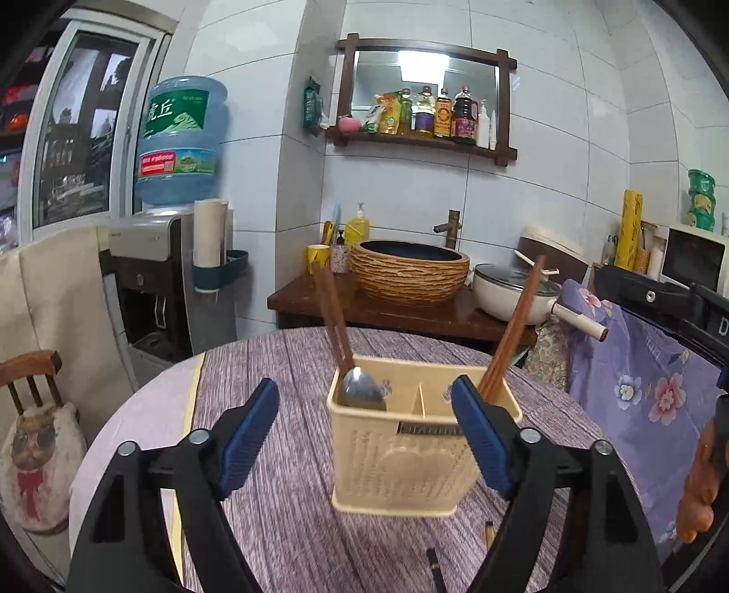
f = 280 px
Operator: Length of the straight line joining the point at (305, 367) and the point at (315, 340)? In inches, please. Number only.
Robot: 3.9
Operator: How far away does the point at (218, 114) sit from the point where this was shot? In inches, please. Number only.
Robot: 23.2
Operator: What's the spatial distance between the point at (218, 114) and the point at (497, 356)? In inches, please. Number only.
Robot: 35.1
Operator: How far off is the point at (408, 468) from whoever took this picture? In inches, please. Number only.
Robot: 7.5
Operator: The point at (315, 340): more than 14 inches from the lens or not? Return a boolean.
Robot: True
